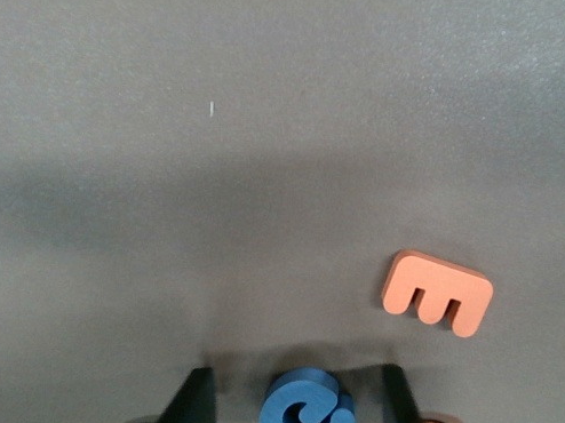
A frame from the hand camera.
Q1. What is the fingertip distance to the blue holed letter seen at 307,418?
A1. Approximately 17mm.

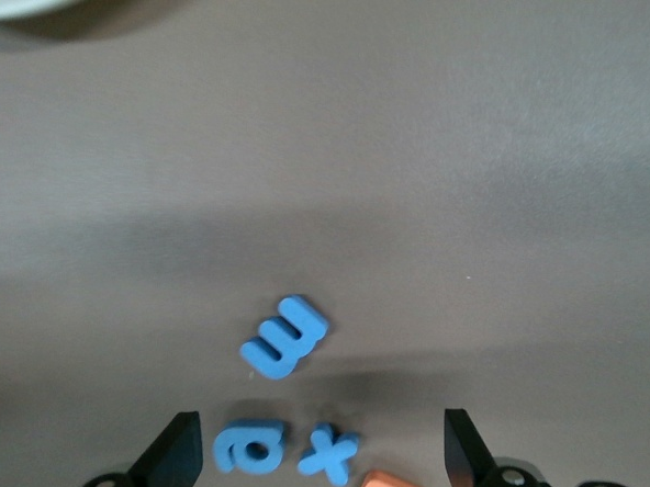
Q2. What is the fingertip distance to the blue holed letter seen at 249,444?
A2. Approximately 59mm.

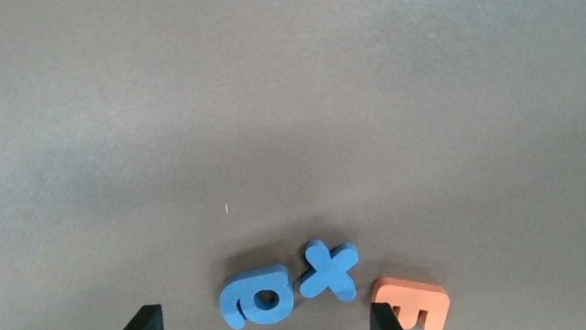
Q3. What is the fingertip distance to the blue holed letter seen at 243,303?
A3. Approximately 11mm.

